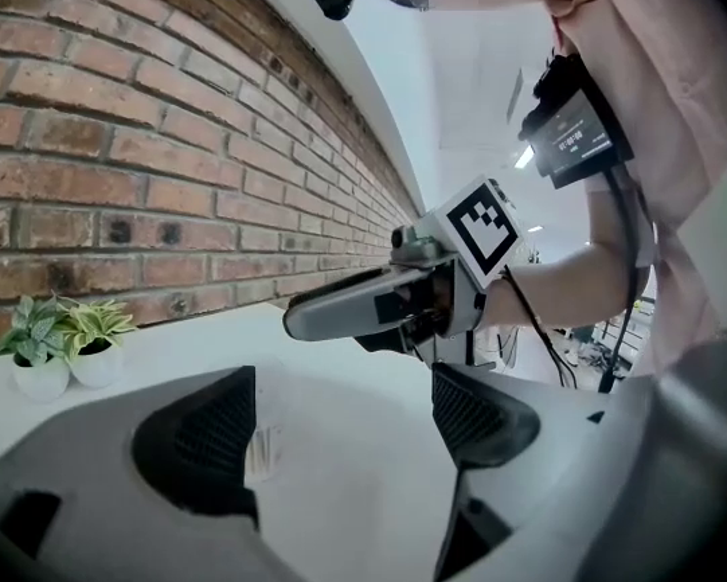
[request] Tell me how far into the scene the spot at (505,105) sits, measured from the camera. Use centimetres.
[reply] 177.2 cm.
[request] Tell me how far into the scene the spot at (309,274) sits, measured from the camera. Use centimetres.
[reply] 61.1 cm.
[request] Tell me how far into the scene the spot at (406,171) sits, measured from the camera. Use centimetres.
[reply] 113.5 cm.
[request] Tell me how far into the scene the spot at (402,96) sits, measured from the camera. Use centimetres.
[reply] 62.7 cm.
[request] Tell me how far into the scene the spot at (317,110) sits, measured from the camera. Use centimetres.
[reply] 43.8 cm.
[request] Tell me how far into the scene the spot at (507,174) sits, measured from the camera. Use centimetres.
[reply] 306.3 cm.
